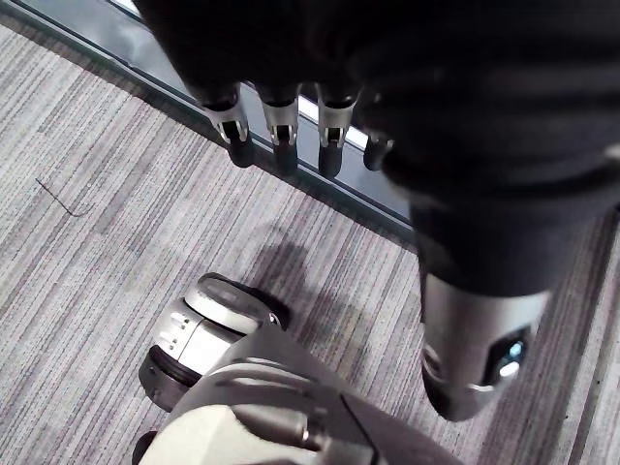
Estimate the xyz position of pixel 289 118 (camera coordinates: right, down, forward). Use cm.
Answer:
(-1.6, -6.6, 15.9)

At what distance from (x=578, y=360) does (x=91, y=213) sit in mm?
1024

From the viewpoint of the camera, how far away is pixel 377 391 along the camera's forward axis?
56.0cm

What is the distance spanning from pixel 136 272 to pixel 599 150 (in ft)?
1.998

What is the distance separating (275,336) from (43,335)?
1.635 ft

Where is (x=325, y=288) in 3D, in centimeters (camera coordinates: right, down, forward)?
(1.5, 9.2, 57.3)

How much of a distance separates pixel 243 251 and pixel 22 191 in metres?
0.396

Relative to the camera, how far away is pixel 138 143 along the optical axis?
0.557 meters

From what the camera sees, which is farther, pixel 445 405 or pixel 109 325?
pixel 109 325

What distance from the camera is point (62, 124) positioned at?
54.0cm

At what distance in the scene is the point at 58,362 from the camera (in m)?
0.487

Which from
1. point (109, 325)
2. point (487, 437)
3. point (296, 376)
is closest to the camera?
point (296, 376)

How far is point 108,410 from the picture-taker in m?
0.492

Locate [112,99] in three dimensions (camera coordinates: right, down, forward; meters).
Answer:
(-0.392, -0.270, 0.560)

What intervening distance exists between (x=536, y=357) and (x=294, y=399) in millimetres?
712

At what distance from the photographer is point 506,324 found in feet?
0.256

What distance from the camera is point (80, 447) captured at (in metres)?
0.477

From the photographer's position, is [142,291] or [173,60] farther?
[142,291]

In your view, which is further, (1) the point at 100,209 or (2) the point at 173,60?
(1) the point at 100,209

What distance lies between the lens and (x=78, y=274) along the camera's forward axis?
1.676ft

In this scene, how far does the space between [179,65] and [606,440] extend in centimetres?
98.2

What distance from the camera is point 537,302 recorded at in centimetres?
7.5

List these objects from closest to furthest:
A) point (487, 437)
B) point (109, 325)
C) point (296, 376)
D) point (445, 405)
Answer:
point (445, 405) → point (296, 376) → point (109, 325) → point (487, 437)
